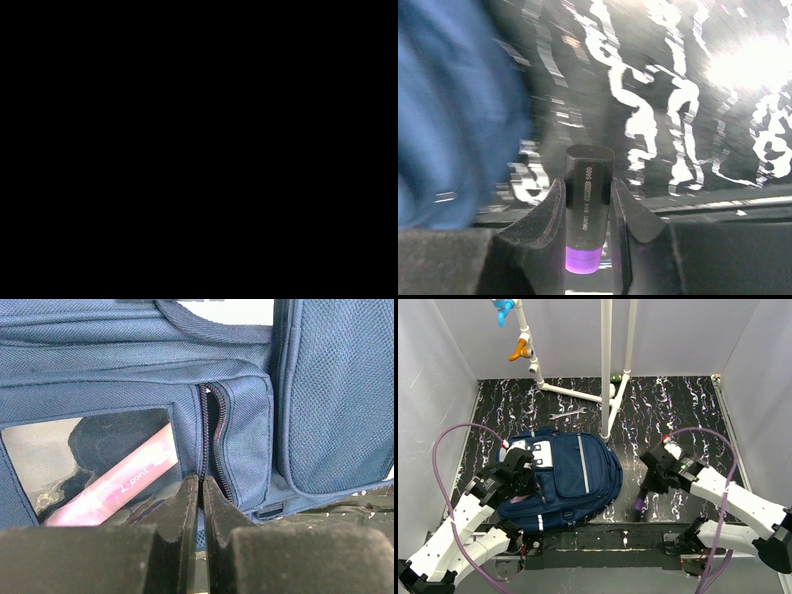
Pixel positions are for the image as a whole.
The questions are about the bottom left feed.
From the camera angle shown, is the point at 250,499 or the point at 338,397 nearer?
the point at 338,397

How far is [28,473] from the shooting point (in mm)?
155

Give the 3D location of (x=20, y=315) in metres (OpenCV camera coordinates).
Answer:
(-0.085, -0.063, 0.129)

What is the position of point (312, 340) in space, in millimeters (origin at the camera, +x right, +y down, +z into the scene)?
(68, -62, 153)

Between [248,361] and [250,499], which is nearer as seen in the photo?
[248,361]

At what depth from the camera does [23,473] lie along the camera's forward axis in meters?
0.15

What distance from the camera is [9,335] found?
0.13m

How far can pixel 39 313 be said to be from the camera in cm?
13.1

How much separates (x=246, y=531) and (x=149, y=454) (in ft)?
0.44

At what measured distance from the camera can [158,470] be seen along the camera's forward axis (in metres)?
0.16

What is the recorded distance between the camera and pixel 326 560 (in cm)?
3.1

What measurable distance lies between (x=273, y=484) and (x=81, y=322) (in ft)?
0.53

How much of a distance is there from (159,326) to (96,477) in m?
0.10

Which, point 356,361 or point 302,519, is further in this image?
point 302,519

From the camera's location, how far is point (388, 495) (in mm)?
363

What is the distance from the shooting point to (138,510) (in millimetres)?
171

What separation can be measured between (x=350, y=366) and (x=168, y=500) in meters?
0.14
